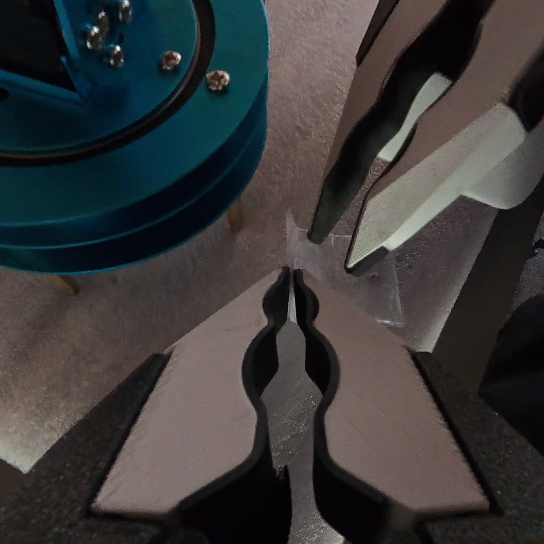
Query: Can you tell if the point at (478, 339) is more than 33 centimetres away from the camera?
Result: Nope
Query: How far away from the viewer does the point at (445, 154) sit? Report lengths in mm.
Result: 118 millimetres
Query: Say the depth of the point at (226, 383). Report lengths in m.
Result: 0.086 metres
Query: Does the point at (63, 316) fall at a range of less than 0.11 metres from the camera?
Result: Nope
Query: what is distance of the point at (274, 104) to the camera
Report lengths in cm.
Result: 21.1 centimetres
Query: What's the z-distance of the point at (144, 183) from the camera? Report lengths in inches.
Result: 4.2 inches
